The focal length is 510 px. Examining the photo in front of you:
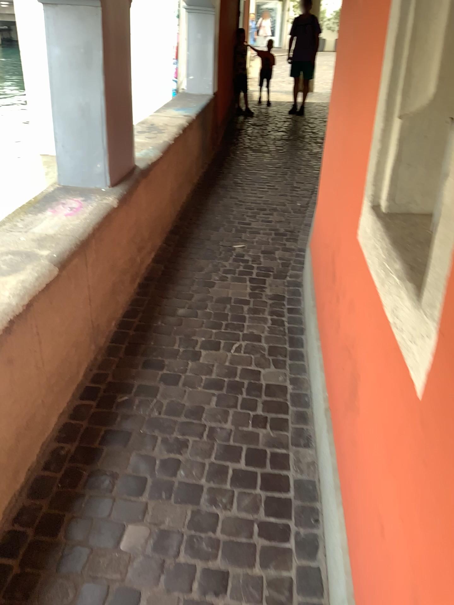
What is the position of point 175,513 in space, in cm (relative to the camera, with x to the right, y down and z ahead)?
(-17, 71, 165)

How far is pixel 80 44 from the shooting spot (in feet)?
7.57

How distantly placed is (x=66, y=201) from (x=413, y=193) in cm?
167

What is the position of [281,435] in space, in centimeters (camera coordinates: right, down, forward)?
(22, 54, 197)

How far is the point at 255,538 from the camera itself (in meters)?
1.58

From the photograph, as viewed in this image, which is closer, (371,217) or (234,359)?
(371,217)

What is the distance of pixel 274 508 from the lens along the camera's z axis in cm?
168

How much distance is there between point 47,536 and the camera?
156cm

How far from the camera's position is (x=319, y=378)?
2.02 m

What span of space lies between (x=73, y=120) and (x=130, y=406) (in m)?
1.42

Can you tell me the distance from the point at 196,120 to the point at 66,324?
3150 mm

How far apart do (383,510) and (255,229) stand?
9.78 ft

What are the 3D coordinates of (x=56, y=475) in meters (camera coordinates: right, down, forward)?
(-0.59, 0.62, 1.76)

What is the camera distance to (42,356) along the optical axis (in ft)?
5.80

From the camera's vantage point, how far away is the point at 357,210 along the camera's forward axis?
1748mm

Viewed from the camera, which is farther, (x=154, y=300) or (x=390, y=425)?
(x=154, y=300)

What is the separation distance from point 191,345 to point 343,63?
1417mm

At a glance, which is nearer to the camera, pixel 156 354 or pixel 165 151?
pixel 156 354

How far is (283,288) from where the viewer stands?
2.99 metres

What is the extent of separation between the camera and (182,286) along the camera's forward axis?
299 cm

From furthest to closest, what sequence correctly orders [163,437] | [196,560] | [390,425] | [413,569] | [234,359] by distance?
[234,359] → [163,437] → [196,560] → [390,425] → [413,569]

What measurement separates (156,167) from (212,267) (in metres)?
0.73

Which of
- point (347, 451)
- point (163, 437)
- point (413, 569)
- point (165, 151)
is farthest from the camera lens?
point (165, 151)
